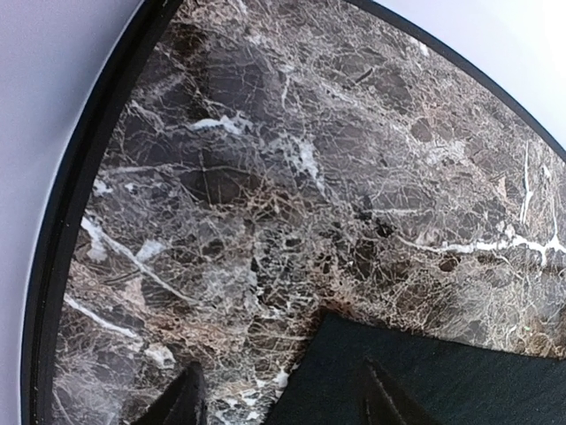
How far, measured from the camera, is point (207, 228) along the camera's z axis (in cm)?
14.7

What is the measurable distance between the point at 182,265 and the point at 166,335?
3.9 cm

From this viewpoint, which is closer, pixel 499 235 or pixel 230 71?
pixel 230 71

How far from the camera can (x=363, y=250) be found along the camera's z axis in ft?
0.529

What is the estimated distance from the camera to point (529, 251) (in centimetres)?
19.0

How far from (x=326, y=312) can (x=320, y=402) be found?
2.29 inches

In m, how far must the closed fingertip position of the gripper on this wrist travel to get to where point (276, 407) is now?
0.080

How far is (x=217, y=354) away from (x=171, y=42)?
0.562 feet

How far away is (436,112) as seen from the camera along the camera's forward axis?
0.173m

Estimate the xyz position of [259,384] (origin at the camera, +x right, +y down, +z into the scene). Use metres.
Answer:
(-0.009, 0.094, 0.150)

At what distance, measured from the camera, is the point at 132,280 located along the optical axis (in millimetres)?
140

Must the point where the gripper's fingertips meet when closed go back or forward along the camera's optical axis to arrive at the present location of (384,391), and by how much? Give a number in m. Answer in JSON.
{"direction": "back", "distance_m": 0.025}

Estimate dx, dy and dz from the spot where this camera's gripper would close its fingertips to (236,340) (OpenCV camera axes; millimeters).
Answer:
(-23, 12, 56)

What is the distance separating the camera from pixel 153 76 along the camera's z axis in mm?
142

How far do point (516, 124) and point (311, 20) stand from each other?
0.186 metres

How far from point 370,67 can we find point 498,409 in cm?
30.6

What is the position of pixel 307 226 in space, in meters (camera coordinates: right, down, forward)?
(0.016, 0.006, 0.156)

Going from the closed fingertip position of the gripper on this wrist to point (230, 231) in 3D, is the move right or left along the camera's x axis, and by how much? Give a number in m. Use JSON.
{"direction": "left", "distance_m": 0.025}

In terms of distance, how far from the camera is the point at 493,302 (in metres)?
0.181

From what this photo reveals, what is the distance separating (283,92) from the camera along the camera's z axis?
15.5 centimetres

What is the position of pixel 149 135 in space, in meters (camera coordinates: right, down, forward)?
(-0.064, -0.040, 0.142)

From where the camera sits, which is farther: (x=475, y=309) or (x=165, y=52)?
(x=475, y=309)

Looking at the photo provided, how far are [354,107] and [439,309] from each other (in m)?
0.138

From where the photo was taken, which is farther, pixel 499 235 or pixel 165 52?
pixel 499 235

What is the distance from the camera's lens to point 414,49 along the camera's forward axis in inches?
6.75
